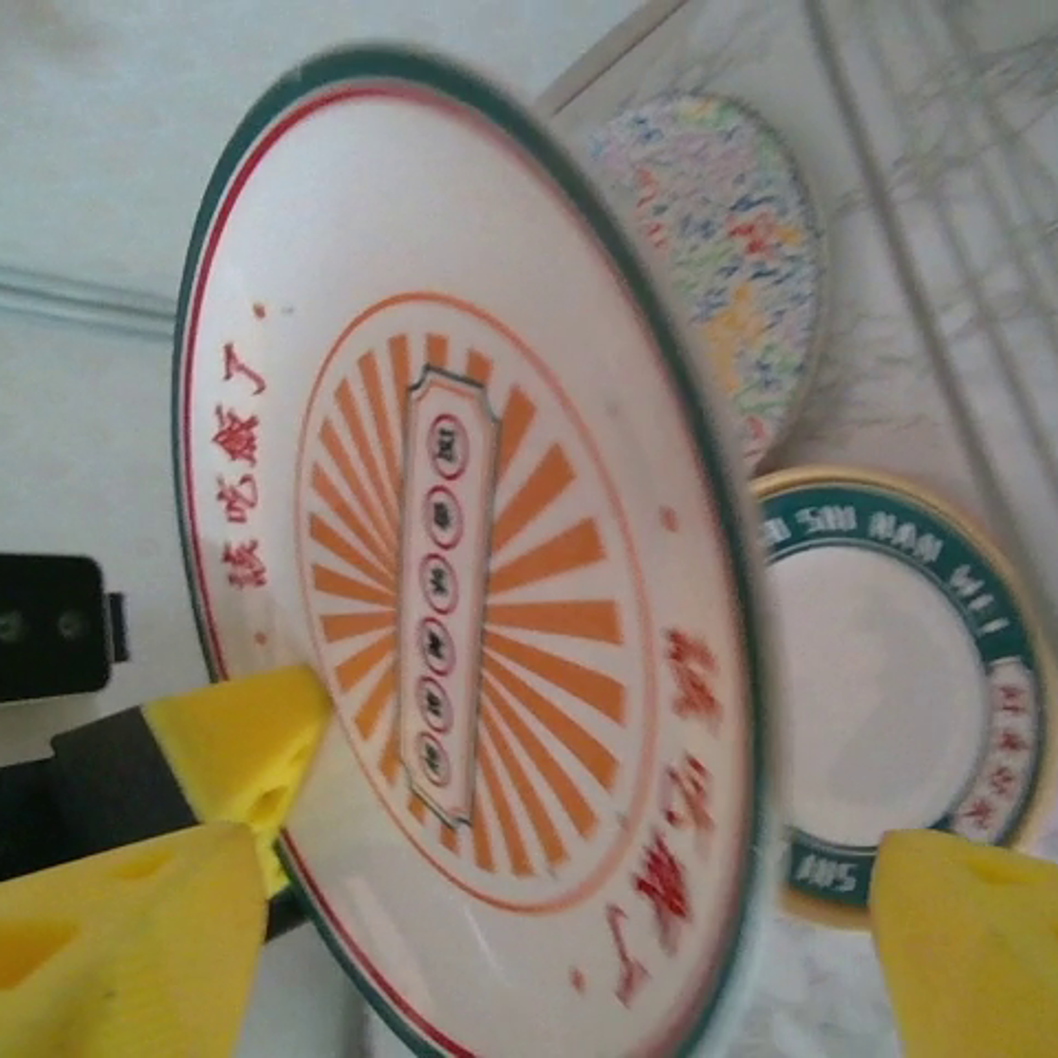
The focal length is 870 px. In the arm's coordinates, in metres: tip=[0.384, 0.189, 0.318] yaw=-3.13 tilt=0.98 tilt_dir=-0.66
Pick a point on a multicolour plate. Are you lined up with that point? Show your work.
Multicolour plate: pixel (713, 243)
Going straight down, the gripper lands at: (704, 840)
Error right in the image ≈ -0.208 m
Error up in the image ≈ 0.230 m
Image right, in the arm's axes = (cos(yaw), sin(yaw)) = (cos(-3.13), sin(-3.13)) = (-1.000, -0.012)
Image up, in the arm's axes = (-sin(yaw), cos(yaw)) = (0.012, -1.000)
Move = error right × image right + error up × image up = -0.208 × (-1.000, -0.012) + 0.230 × (0.012, -1.000) = (0.211, -0.228) m
Goal = tip + move = (0.384, 0.189) + (0.211, -0.228) = (0.595, -0.039) m
Length of the move = √(0.211² + (-0.228)²) = 0.311 m
Lined up (within 0.02 m)? 0.311 ≥ 0.02, so no
